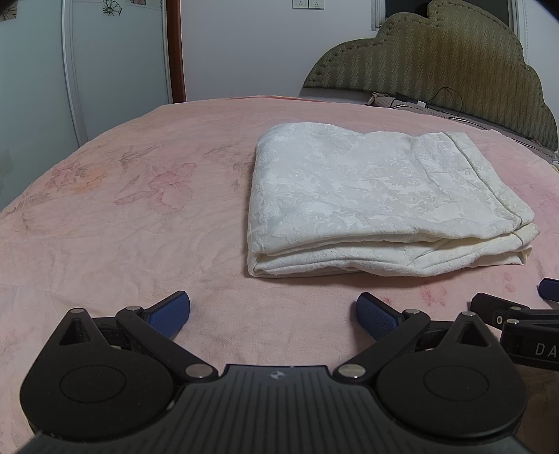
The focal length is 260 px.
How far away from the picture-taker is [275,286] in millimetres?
159

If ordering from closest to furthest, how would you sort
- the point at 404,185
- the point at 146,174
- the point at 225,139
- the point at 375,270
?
1. the point at 375,270
2. the point at 404,185
3. the point at 146,174
4. the point at 225,139

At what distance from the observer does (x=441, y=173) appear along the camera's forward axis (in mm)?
233

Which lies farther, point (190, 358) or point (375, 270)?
point (375, 270)

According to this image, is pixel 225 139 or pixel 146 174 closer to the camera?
pixel 146 174

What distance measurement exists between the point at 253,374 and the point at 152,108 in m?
1.437

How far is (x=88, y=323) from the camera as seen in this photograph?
0.072 m

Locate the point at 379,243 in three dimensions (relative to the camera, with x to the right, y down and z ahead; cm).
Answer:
(6.2, 0.5, 14.8)

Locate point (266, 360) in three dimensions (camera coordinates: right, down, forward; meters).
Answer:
(-0.006, 0.063, 0.121)

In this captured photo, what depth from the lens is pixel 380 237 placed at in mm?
143

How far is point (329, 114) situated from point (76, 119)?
0.813 meters

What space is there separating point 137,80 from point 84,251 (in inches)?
46.26

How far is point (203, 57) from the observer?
1.202 meters

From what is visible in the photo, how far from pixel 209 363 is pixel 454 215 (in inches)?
7.92

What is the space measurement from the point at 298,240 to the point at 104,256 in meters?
0.151

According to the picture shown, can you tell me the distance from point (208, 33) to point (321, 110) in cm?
113.3

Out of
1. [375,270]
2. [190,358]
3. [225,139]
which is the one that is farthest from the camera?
[225,139]

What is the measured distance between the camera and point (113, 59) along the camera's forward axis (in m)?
0.712

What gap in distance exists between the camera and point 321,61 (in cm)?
115.7

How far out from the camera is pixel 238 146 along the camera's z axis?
349 millimetres

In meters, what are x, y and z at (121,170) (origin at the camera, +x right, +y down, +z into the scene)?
(-0.206, -0.086, 0.290)

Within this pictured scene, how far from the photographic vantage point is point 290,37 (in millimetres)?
1107

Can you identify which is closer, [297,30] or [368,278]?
[368,278]
